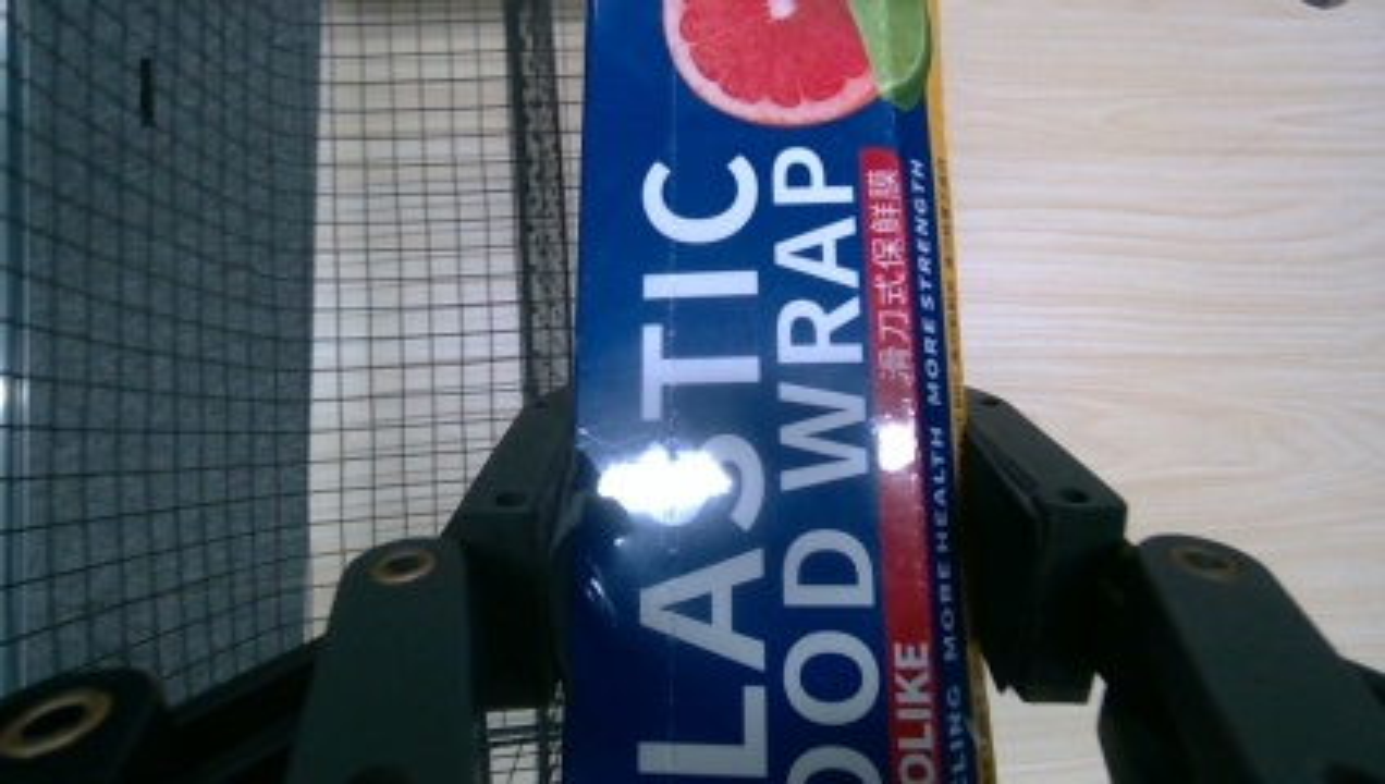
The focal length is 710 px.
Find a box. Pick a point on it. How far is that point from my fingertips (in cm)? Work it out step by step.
Where the fingertips would meet: pixel (753, 439), depth ≈ 11.4 cm
Box: pixel (772, 661), depth ≈ 7.9 cm
Forward = object depth - fingertip depth = 7.9 - 11.4 = -3.5 cm
Right of the fingertips ≈ -0.1 cm
Down from the fingertips ≈ 2.3 cm
Straight-line distance = √(forward² + right² + down²) = √((-3.5)² + (-0.1)² + 2.3²) = 4.2 cm
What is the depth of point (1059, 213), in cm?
37.3
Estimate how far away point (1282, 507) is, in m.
0.38
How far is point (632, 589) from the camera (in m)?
0.08
